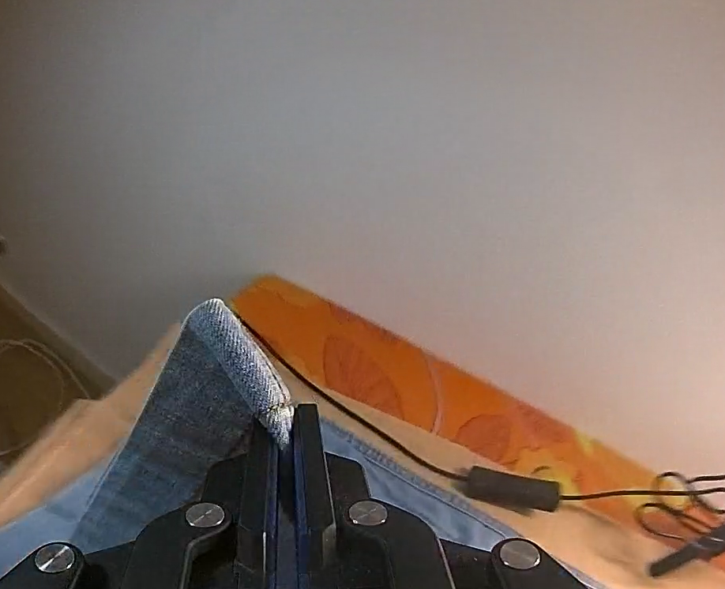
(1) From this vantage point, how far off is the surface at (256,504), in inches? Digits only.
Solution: 3.2
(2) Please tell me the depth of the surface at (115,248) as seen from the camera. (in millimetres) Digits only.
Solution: 493
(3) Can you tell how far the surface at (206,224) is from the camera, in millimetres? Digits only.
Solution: 434
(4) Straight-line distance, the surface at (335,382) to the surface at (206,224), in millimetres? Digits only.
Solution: 204
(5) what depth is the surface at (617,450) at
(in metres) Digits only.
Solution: 0.375
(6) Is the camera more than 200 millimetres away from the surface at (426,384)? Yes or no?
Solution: yes
